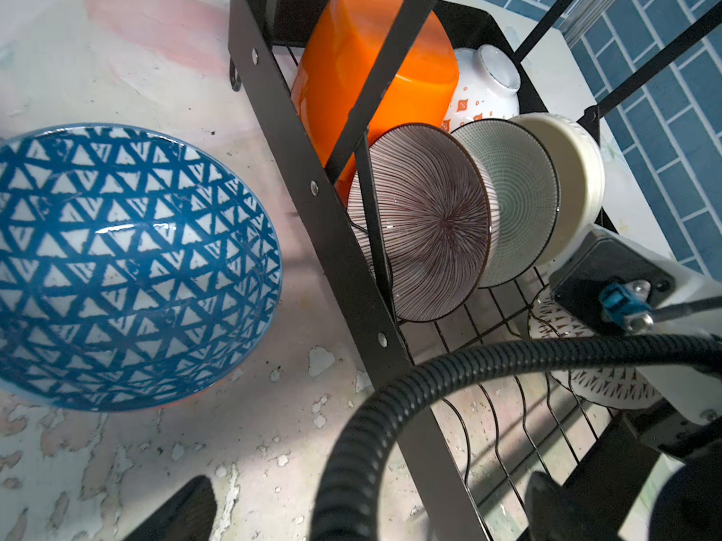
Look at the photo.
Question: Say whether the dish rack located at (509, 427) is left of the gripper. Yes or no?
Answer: no

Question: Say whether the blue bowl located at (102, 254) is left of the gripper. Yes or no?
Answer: yes

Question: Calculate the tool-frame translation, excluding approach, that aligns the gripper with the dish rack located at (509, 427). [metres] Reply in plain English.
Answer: To center the dish rack located at (509, 427) on the tool axis, the gripper moves 0.126 m right and 0.124 m down.

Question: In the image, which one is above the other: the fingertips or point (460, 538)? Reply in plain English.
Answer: In the image, the fingertips are above point (460, 538).

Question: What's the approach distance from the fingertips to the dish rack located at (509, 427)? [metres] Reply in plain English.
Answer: The fingertips would draw even with the dish rack located at (509, 427) after a forward move of 0.137 m.

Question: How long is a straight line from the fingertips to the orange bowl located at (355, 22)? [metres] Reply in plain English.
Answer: The orange bowl located at (355, 22) sits 0.226 m from the gripper's fingertips.

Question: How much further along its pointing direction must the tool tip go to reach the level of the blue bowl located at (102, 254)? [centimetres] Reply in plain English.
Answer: The blue bowl located at (102, 254) lies ahead of the gripper tips, along the gripper axis, by 9.9 cm.

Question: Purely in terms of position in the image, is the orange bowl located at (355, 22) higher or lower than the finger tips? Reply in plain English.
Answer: The orange bowl located at (355, 22) is higher in the image.

